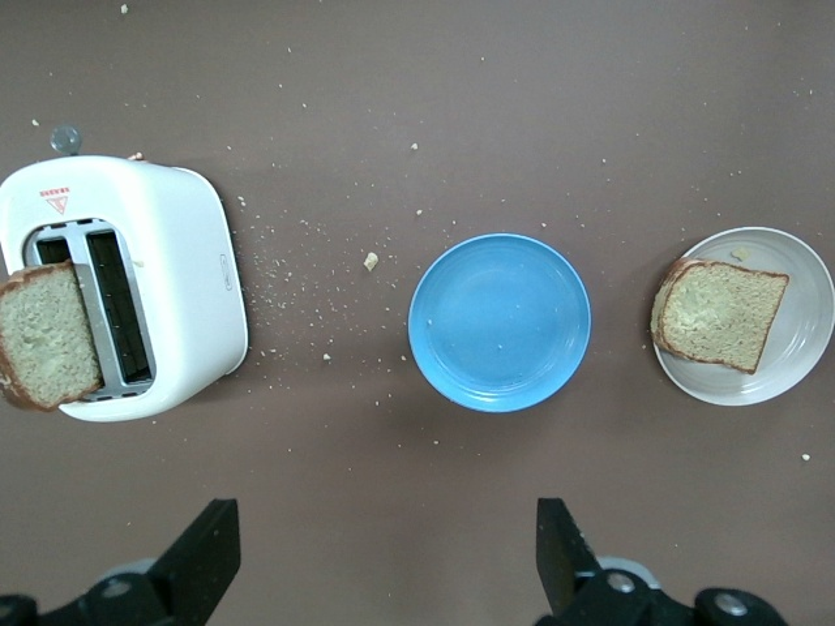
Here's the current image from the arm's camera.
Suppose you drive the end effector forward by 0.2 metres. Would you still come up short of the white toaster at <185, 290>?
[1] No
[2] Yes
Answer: [2] Yes
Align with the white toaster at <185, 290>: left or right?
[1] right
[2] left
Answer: [2] left
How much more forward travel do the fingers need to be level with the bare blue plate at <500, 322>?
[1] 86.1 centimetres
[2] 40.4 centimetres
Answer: [2] 40.4 centimetres
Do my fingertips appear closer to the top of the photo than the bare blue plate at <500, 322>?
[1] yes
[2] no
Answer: [2] no
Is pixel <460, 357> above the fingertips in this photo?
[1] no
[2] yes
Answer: [2] yes
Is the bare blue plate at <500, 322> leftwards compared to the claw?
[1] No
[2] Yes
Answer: [1] No
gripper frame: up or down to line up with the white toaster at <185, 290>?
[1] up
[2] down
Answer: [1] up
